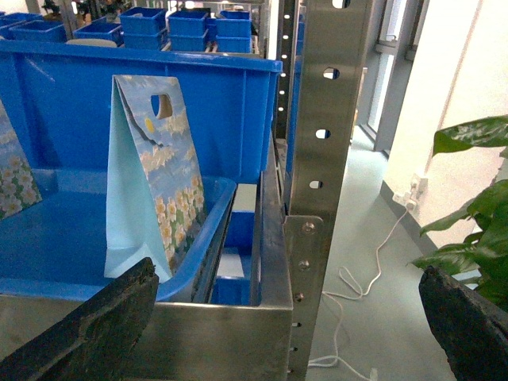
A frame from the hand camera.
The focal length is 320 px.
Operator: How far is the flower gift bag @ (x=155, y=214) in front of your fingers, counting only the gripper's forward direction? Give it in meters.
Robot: 0.116 m
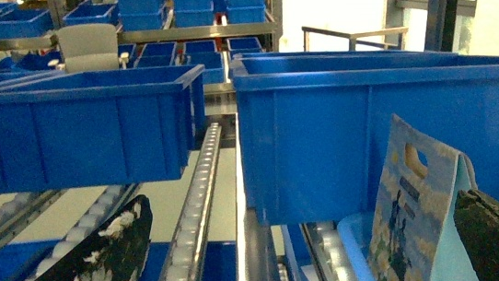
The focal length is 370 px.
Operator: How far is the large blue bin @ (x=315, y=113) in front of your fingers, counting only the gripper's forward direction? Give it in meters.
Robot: 0.261 m
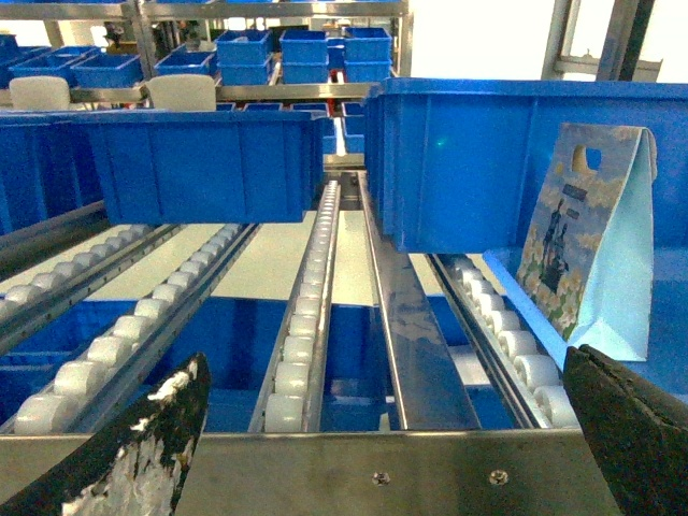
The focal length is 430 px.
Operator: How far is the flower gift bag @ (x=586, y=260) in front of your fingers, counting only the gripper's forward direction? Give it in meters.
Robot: 0.166 m
